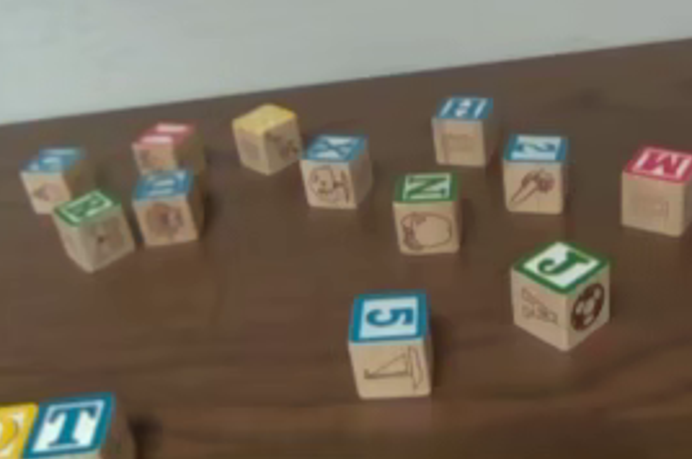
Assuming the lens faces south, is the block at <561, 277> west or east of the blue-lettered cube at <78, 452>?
west
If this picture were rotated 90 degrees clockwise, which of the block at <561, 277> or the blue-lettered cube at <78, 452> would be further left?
the blue-lettered cube
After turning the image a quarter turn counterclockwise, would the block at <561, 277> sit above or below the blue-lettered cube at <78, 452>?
above
